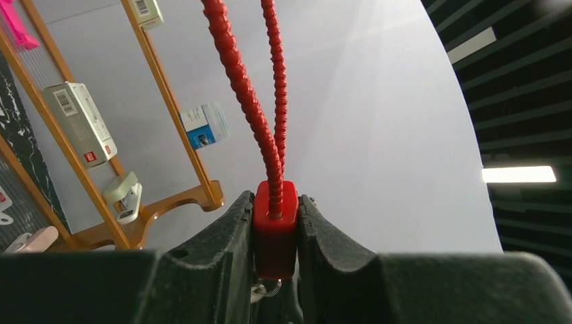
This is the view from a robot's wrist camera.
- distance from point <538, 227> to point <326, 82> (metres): 2.30
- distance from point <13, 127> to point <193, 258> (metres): 0.66
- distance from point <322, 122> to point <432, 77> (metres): 0.31
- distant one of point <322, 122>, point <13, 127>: point <322, 122>
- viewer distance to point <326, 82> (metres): 0.72
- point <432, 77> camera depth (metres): 0.76
